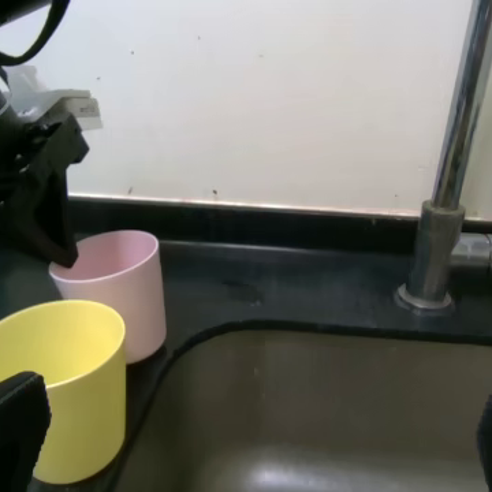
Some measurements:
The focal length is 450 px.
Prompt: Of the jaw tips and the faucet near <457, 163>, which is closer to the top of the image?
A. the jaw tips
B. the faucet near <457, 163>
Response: B. the faucet near <457, 163>

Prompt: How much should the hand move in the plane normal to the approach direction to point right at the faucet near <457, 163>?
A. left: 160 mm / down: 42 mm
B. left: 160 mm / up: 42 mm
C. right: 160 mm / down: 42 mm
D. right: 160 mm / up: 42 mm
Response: C. right: 160 mm / down: 42 mm

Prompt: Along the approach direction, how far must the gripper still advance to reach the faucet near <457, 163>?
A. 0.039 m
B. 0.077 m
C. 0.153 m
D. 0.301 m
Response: D. 0.301 m

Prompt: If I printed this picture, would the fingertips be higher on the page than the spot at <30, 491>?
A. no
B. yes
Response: B. yes

